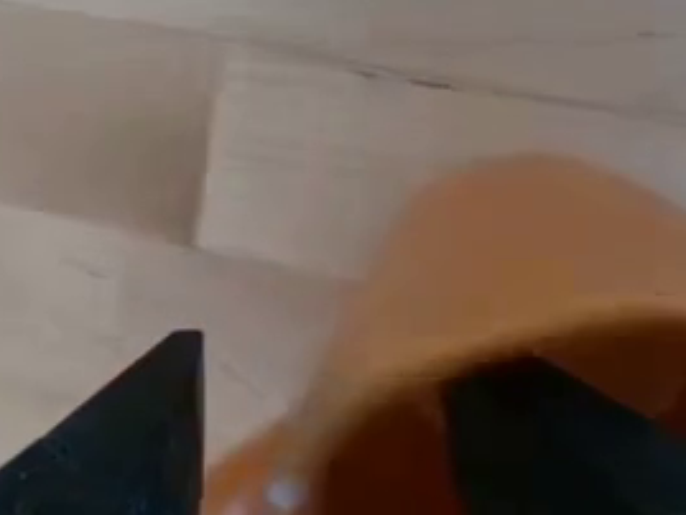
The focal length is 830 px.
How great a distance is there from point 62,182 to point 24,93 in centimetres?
2.2

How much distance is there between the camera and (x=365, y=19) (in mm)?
166

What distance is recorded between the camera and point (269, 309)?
18.9cm

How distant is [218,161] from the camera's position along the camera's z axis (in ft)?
0.588

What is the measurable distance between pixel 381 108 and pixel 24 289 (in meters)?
0.097

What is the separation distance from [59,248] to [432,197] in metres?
0.088

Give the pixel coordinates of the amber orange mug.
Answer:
(539, 246)

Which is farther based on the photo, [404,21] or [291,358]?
[291,358]

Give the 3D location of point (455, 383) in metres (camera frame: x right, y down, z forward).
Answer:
(0.013, 0.015, 0.100)

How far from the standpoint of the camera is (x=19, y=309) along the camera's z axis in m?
0.198

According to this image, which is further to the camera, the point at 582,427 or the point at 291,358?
the point at 291,358

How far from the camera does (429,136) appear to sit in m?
0.172

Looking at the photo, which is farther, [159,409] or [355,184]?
[355,184]

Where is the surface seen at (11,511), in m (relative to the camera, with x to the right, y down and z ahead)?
(-0.024, 0.018, 0.058)

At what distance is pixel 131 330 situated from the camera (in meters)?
0.195

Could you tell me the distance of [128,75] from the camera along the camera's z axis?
0.574 feet

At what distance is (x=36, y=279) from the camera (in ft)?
0.636

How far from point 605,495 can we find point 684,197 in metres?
0.114
